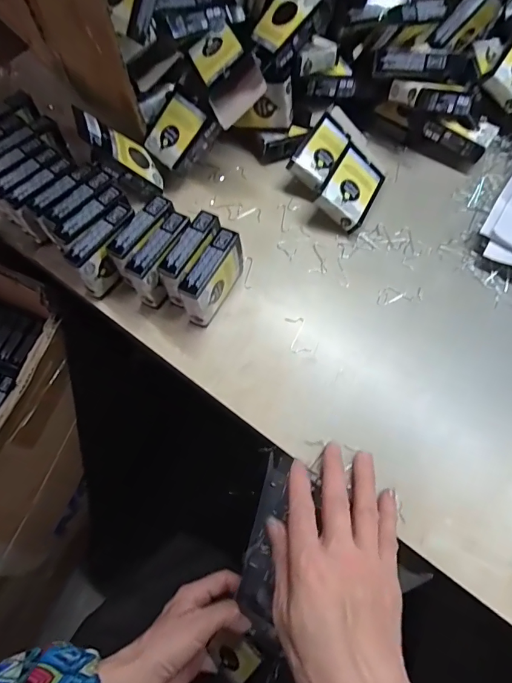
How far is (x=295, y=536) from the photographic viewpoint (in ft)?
0.906

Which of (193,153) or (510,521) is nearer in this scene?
(510,521)

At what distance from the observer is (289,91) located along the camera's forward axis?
41.8 centimetres

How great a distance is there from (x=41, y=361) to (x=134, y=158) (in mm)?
231

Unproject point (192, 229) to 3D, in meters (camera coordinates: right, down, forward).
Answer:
(-0.055, -0.097, 0.360)

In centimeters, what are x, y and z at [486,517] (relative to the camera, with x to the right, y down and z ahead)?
(17.7, 13.5, 31.8)

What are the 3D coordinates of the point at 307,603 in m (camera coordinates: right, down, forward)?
(0.031, 0.155, 0.246)

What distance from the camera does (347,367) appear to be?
365 mm

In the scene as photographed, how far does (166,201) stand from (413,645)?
0.912m

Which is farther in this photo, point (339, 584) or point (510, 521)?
point (510, 521)

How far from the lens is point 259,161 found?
46.7 centimetres

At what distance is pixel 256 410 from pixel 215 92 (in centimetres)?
30.3

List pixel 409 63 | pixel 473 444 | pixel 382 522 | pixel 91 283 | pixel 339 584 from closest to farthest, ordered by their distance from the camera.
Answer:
pixel 339 584
pixel 382 522
pixel 473 444
pixel 91 283
pixel 409 63

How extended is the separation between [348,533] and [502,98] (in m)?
0.471

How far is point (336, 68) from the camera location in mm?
433

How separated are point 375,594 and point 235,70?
436 mm

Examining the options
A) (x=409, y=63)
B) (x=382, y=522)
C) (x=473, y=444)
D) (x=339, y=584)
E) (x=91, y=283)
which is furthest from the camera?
(x=409, y=63)

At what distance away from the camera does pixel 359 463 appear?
1.067 ft

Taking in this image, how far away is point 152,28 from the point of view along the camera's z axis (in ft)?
1.296

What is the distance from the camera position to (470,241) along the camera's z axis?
0.417 meters

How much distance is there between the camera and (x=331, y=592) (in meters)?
0.248

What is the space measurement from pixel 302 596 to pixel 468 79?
21.07 inches
